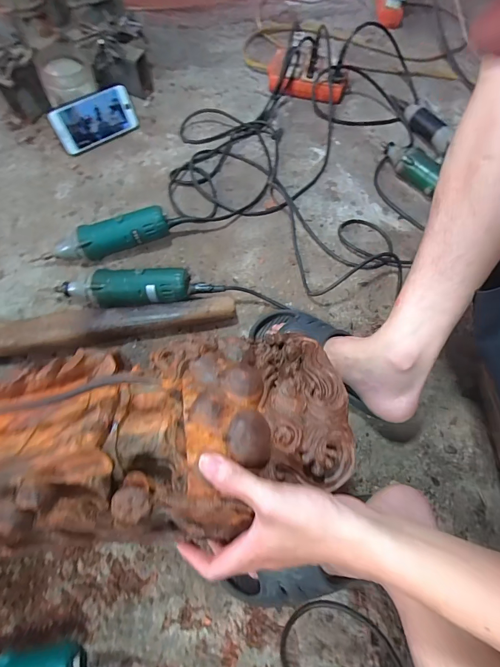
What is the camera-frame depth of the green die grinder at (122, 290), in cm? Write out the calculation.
Edge pixels: (55, 290), (189, 287)
Real size parallel to the image plane ≈ 21.0 cm
Size in the image = √((189 − 55)² + (290 − 287)²) = 134 px
Focal length ≈ 340 px
Depth = focal length × real size ÷ size in the image = 340 × 21.0 ÷ 134 = 53.3 cm
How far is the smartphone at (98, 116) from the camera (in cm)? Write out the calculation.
Edge pixels: (56, 136), (132, 103)
Real size parallel to the image plane ≈ 16.3 cm
Size in the image = √((132 − 56)² + (136 − 103)²) = 83 px
Depth = focal length × real size ÷ size in the image = 340 × 16.3 ÷ 83 = 66.8 cm
